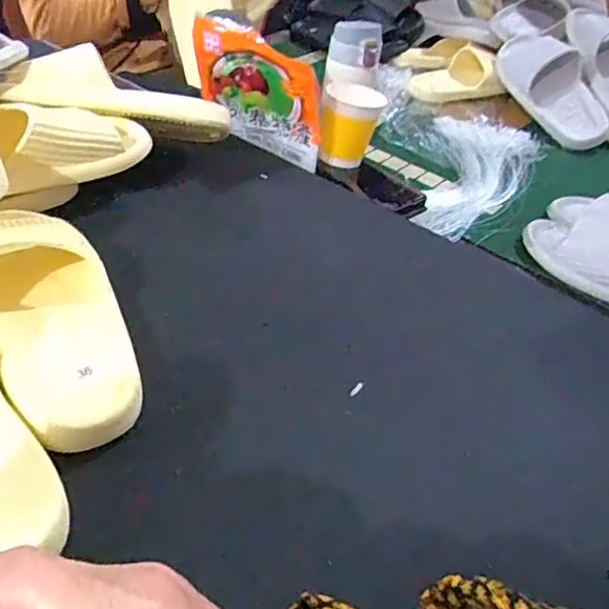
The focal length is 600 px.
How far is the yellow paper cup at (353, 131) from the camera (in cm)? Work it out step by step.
Endpoints: (352, 83), (352, 169)
True span ≈ 10.6 cm
Span in pixels = 169 - 83 = 86 px
Depth = focal length · true span / span in pixels = 600 · 10.6 / 86 = 74.0 cm
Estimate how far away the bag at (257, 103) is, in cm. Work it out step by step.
Endpoints: (196, 18), (313, 173)
True span ≈ 22.8 cm
Span in pixels = √((313 - 196)² + (173 - 18)²) = 194 px
Depth = focal length · true span / span in pixels = 600 · 22.8 / 194 = 70.5 cm
